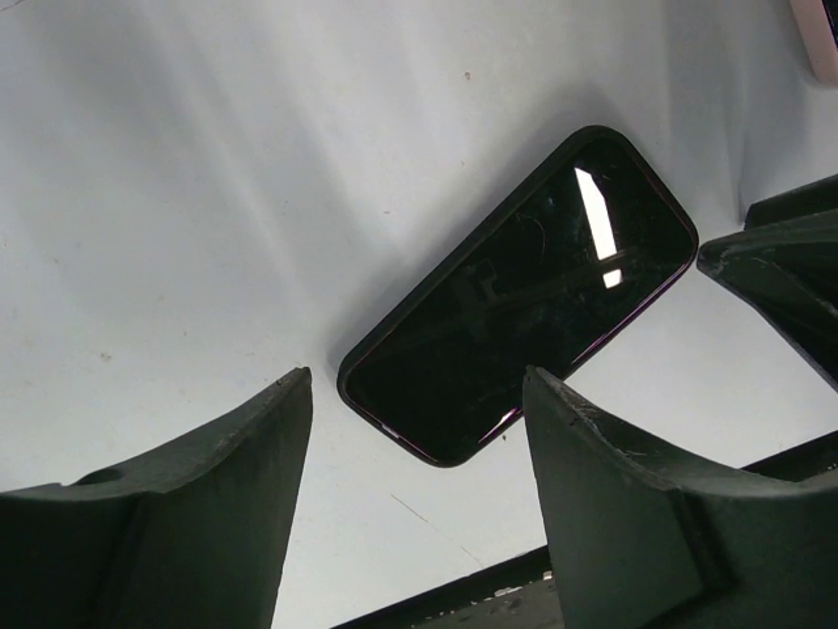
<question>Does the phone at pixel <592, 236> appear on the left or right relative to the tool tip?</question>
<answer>Right.</answer>
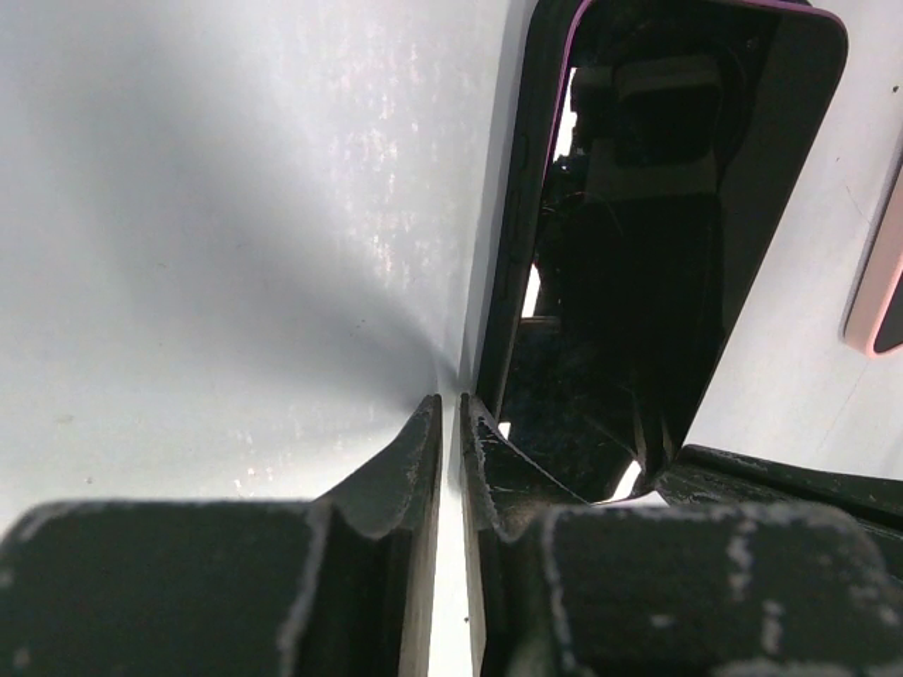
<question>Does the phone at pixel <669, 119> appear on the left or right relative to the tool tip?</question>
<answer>Right.</answer>
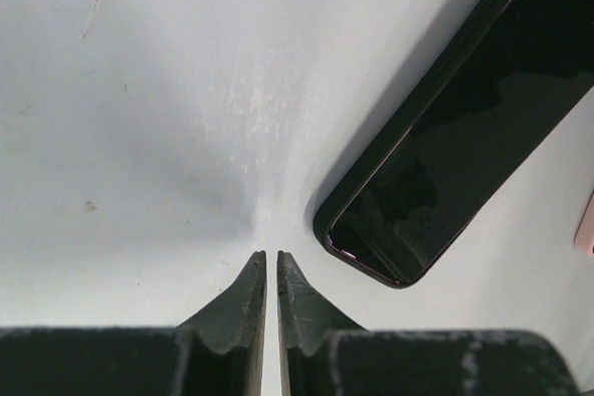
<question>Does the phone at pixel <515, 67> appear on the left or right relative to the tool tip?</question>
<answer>Right.</answer>
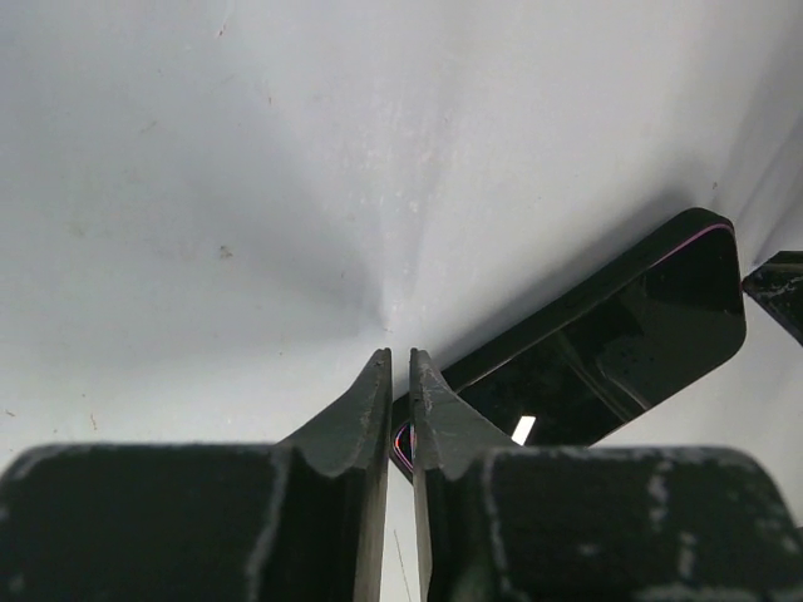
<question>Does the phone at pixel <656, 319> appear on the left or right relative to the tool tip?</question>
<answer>Right.</answer>
